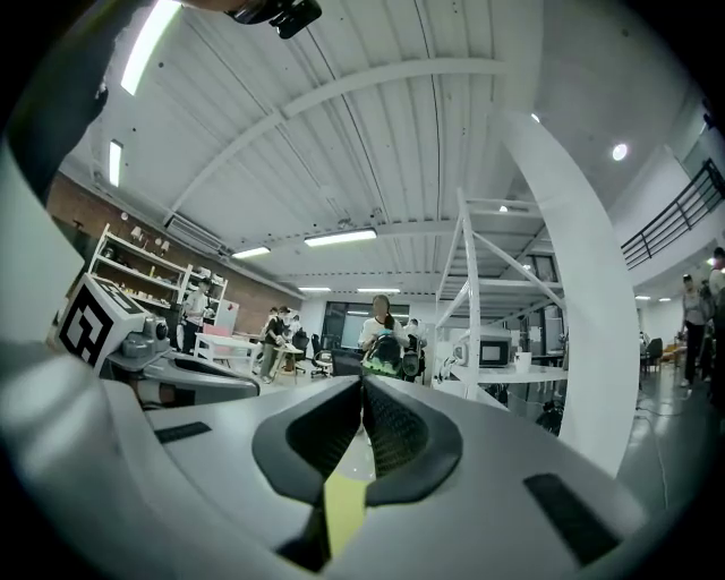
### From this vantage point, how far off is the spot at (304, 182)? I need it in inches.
76.5 inches.

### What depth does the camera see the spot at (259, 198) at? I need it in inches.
87.8 inches.

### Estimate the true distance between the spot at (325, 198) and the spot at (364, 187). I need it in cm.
59.3 centimeters.

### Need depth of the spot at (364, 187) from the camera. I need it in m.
1.961 meters.

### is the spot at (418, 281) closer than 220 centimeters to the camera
No.

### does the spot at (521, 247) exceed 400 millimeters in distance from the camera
Yes.

